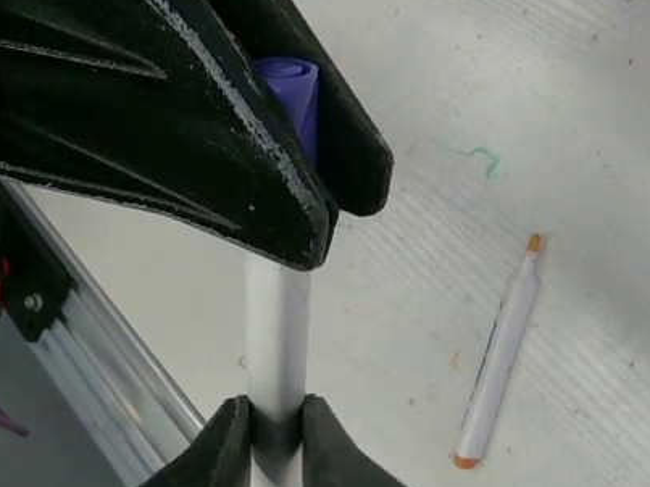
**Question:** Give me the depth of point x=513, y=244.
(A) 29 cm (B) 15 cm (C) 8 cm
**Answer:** A

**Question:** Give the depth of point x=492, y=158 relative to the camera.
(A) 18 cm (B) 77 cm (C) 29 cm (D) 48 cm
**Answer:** C

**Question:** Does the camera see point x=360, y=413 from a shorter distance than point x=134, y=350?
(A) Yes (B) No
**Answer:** A

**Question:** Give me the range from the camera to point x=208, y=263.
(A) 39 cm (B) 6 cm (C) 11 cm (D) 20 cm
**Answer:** A

